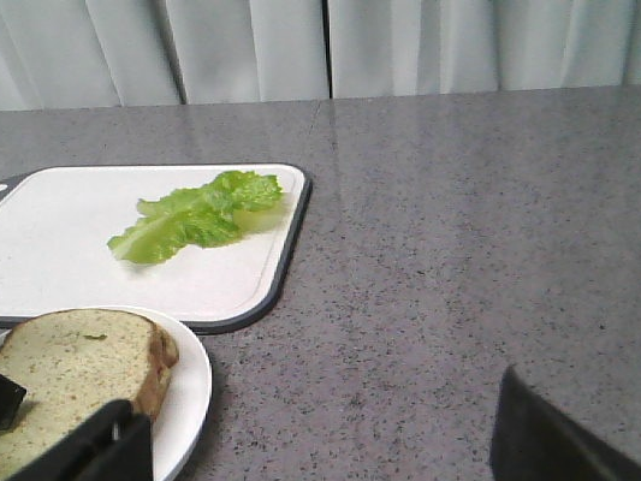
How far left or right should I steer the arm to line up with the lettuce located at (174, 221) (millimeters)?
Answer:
left: 118 millimeters
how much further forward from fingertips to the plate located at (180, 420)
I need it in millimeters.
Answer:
190 millimeters
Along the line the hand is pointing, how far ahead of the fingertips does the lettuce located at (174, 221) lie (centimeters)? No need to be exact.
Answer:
39 centimeters
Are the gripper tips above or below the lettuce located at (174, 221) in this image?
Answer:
below
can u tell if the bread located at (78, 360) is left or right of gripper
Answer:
left
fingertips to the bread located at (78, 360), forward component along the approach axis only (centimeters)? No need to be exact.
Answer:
21 centimeters
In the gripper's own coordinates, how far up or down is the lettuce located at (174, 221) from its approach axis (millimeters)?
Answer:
down: 63 millimeters
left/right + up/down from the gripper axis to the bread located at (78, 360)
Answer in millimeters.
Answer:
left: 138 millimeters, down: 98 millimeters
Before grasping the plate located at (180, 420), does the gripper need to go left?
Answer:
yes
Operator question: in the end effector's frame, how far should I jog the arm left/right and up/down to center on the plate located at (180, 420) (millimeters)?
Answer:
left: 76 millimeters, down: 126 millimeters
